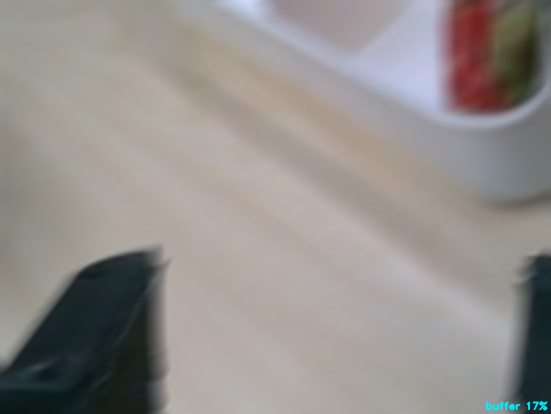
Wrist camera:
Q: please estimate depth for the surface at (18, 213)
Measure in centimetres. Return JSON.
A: {"result_cm": 33.1}
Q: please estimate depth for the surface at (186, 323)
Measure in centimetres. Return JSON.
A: {"result_cm": 26.1}
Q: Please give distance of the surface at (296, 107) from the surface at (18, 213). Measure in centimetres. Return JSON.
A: {"result_cm": 13.3}
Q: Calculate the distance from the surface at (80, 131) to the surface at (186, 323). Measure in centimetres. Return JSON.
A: {"result_cm": 13.0}
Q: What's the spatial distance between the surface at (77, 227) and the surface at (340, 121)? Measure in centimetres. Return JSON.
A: {"result_cm": 11.8}
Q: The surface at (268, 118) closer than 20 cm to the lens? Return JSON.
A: {"result": false}
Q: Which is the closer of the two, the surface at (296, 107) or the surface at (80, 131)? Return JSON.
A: {"result": "surface at (296, 107)"}
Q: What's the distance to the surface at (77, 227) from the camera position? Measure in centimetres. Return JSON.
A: {"result_cm": 31.2}
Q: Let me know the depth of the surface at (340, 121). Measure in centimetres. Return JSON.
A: {"result_cm": 28.8}
